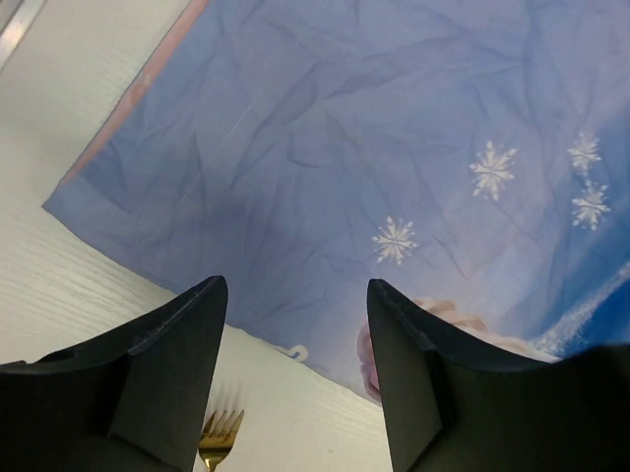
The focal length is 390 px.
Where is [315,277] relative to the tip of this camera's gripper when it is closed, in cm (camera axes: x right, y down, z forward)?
(0.9, 0.7, 10.8)

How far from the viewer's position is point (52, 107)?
0.20 m

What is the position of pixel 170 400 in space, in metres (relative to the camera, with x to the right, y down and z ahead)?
(-0.034, 0.038, 0.092)

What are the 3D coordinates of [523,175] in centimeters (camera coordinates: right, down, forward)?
(16.3, -5.1, 29.3)

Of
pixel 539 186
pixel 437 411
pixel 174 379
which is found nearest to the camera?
pixel 437 411

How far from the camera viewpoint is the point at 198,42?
21.0 cm

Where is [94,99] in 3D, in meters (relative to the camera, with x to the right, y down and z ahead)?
(-0.115, -0.076, 0.201)

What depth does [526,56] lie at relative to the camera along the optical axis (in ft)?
0.90

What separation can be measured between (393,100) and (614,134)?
0.683 ft

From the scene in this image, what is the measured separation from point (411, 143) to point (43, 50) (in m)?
0.22

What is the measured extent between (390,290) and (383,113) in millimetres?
160

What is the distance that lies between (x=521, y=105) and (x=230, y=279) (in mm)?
243

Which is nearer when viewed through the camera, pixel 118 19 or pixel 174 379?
pixel 174 379

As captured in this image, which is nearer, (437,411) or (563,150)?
(437,411)

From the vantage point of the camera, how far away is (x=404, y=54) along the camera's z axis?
24.6 cm

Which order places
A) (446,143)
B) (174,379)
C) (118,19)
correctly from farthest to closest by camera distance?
1. (446,143)
2. (118,19)
3. (174,379)

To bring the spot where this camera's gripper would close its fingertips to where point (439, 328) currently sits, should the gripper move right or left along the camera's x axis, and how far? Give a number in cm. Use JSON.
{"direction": "right", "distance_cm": 3.7}

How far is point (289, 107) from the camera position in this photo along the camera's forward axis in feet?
0.76

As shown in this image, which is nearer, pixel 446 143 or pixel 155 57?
pixel 155 57

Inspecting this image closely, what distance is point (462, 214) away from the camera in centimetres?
28.2

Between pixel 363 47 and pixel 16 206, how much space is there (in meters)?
0.22

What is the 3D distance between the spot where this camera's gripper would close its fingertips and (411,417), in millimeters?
73

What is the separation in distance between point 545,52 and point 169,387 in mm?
328

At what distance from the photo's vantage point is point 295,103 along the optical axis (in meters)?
0.23

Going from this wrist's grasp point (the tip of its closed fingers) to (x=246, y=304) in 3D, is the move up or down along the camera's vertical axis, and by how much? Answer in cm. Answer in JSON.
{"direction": "down", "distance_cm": 2.3}

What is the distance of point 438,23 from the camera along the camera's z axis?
0.25 meters

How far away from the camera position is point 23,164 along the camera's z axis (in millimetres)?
198
